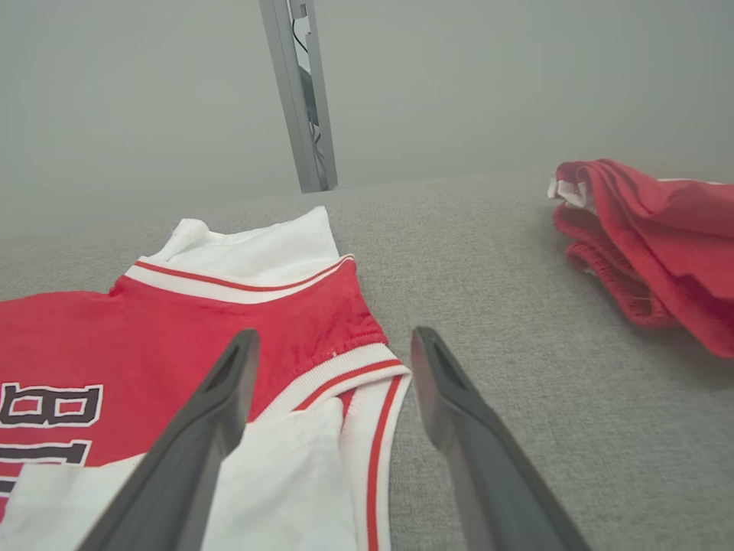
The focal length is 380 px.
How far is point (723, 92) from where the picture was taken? Roughly 62 centimetres.
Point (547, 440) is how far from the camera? Roughly 15 centimetres.
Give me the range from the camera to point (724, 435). Roughly 15 centimetres.
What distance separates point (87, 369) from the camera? Roughly 19 centimetres.
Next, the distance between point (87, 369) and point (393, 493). Roughly 17 centimetres.
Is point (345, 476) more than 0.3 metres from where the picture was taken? No.
